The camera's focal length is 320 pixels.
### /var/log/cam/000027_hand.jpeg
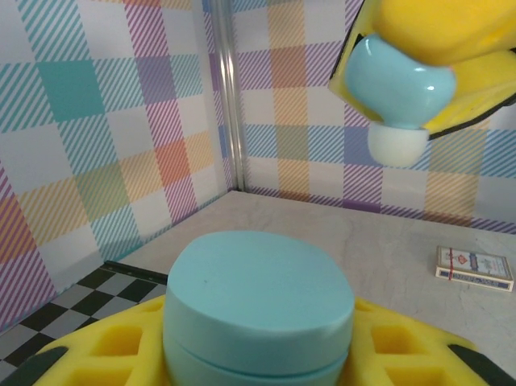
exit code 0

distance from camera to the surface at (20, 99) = 44.7 cm.
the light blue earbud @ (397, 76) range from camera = 5.8 cm.
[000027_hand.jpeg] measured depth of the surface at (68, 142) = 50.9 cm.
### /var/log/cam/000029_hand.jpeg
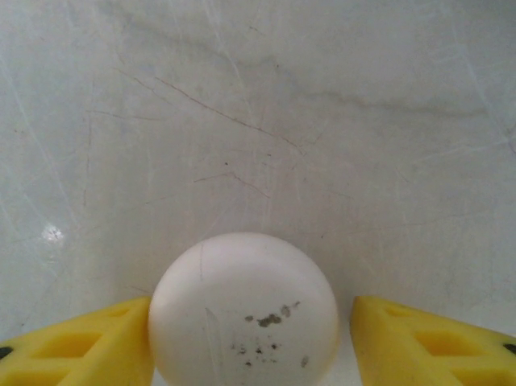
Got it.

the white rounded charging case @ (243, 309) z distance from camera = 7.3 cm.
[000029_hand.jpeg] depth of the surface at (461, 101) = 8.7 cm.
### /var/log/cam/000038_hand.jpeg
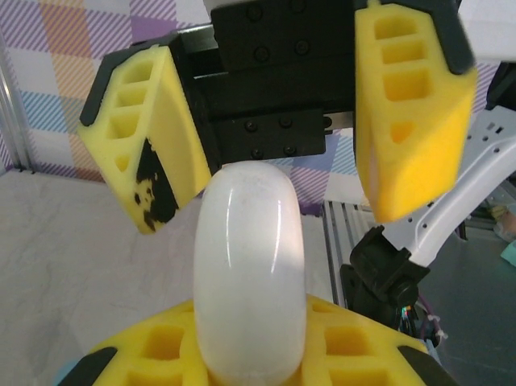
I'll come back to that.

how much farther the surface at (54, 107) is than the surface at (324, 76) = 57.4 cm.
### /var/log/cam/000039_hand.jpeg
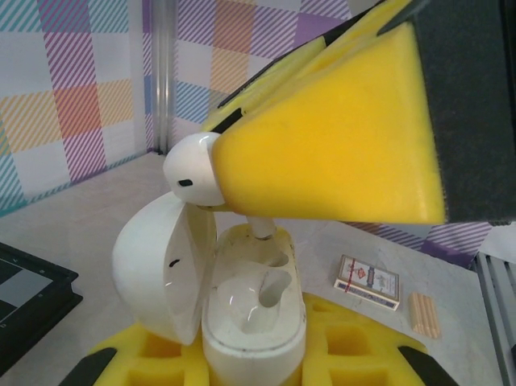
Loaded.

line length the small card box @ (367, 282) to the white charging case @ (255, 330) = 43.7 cm.
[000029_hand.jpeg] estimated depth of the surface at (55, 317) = 9.6 cm.
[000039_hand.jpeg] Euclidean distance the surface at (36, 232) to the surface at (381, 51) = 55.0 cm.
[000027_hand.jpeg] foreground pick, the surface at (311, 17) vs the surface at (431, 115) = The surface at (431, 115).
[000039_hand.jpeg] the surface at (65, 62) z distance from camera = 53.2 cm.
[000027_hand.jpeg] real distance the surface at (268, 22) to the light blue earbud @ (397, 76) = 74.9 cm.
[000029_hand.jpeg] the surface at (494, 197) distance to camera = 9.1 cm.
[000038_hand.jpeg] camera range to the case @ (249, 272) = 5.4 cm.
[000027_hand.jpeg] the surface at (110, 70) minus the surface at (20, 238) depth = 9.0 cm.
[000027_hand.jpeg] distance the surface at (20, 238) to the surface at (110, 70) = 31.3 cm.
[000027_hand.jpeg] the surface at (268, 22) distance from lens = 71.2 cm.
